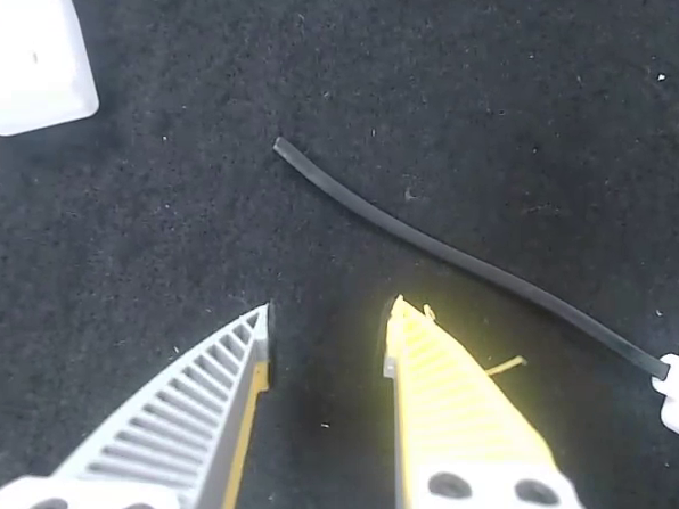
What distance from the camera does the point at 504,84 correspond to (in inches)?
6.55

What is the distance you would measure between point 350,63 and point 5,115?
9.8cm

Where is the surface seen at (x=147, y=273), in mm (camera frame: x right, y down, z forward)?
(-54, 5, 145)

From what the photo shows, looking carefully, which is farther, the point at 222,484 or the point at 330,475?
the point at 330,475

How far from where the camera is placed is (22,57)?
129mm

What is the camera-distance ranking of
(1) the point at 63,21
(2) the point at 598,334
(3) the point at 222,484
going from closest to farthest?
(3) the point at 222,484 → (1) the point at 63,21 → (2) the point at 598,334

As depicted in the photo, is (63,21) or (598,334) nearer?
(63,21)

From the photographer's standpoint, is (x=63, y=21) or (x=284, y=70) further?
(x=284, y=70)

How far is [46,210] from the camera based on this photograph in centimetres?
14.4

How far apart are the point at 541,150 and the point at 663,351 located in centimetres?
7.0

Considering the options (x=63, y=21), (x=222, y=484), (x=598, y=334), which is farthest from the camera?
(x=598, y=334)

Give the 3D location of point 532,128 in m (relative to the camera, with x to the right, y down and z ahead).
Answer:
(0.061, -0.040, 0.165)

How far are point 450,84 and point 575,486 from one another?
124 millimetres

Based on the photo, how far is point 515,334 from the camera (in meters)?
0.154

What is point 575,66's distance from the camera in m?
0.170

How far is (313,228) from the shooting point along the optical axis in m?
0.152

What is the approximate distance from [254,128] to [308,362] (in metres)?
0.071

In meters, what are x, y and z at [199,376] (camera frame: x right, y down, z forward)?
(-0.029, 0.025, 0.106)

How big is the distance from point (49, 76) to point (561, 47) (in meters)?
0.154

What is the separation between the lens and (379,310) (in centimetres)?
15.1

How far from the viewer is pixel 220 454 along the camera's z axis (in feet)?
0.298

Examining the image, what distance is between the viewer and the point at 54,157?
5.77 inches

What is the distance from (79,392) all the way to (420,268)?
10.0 centimetres
